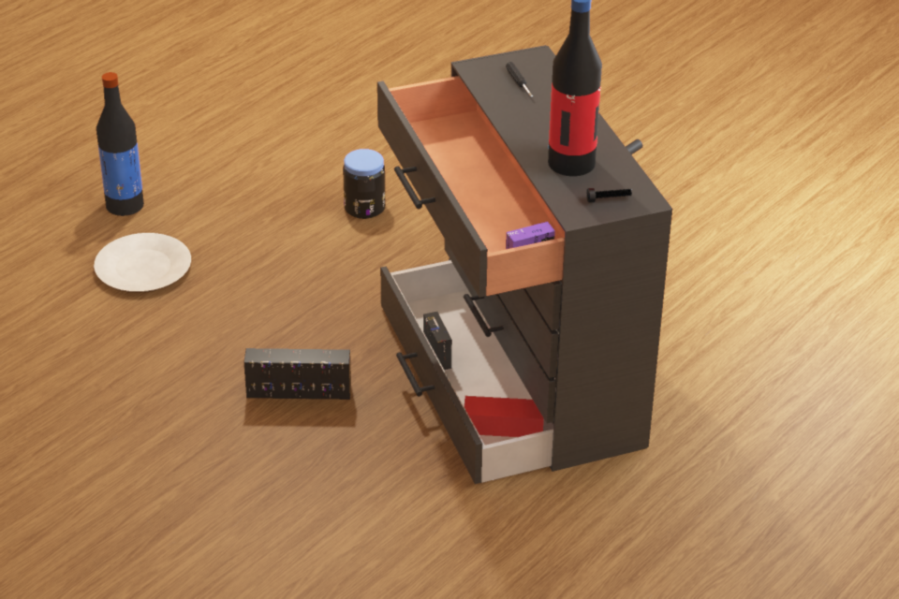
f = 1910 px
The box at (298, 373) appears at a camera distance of 11 feet.
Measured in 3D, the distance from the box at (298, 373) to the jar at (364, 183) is 2 feet.
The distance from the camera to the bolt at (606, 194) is 10 feet.
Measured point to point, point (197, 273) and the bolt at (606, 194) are 3 feet apart.
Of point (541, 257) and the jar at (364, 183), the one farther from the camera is the jar at (364, 183).
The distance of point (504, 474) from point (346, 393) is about 1 foot.
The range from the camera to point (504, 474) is 11 feet.
